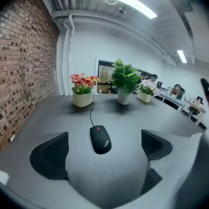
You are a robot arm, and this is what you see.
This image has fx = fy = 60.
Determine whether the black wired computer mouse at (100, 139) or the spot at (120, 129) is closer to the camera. The black wired computer mouse at (100, 139).
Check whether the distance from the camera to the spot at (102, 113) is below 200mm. No.
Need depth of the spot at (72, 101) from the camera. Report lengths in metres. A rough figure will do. About 0.38m.
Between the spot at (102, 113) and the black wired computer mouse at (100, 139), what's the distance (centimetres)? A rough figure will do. About 17cm.
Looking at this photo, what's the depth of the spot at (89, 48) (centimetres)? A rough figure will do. About 154cm.
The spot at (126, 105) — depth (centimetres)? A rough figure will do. About 45cm.
